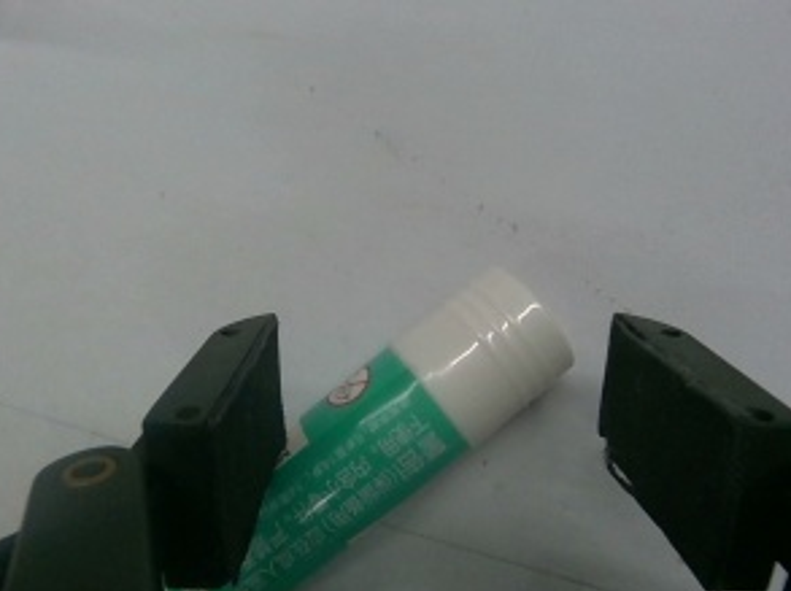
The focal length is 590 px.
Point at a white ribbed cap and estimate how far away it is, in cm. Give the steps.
Position in the image: (484, 352)
Endpoints: (434, 395), (541, 308)
Span in pixels = sqrt((541 - 434)^2 + (395 - 308)^2) = 138 px
True span ≈ 2.5 cm
Distance = focal length * true span / span in pixels = 590 * 2.5 / 138 = 10.7 cm
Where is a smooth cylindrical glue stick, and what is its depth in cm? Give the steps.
Position in the image: (435, 392)
Endpoints: (317, 402), (397, 504)
Span in pixels = sqrt((397 - 317)^2 + (504 - 402)^2) = 130 px
True span ≈ 2.4 cm
Distance = focal length * true span / span in pixels = 590 * 2.4 / 130 = 10.9 cm
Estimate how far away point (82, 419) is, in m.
0.137
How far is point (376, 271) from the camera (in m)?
0.137
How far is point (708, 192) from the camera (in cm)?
13.1
